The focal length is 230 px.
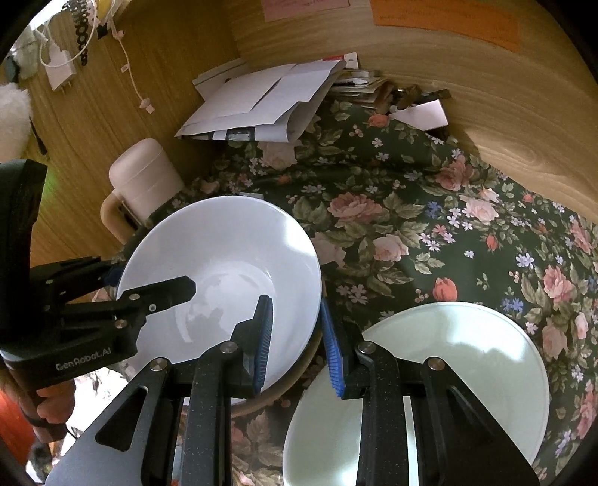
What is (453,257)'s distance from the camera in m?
0.183

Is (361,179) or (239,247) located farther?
(361,179)

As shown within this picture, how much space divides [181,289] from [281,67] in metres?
0.292

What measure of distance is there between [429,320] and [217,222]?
168mm

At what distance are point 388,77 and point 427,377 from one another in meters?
0.357

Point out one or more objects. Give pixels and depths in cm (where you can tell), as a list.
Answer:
- floral cloth [411, 224]: 21.8 cm
- wooden wall [505, 105]

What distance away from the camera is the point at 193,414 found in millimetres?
47

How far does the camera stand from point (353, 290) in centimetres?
19.1

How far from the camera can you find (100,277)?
0.131 metres

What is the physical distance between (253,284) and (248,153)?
20.2 cm

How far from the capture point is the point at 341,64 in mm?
205

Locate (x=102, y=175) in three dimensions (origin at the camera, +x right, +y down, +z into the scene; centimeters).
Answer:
(-25.9, -9.8, 22.2)

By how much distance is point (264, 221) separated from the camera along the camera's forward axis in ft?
0.522

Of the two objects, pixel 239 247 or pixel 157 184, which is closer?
pixel 239 247

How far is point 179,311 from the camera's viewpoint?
16.0 cm

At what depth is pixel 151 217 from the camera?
24.2cm

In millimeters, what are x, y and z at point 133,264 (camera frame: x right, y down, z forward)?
(-120, 13, 143)

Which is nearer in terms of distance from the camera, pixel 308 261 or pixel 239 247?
pixel 308 261
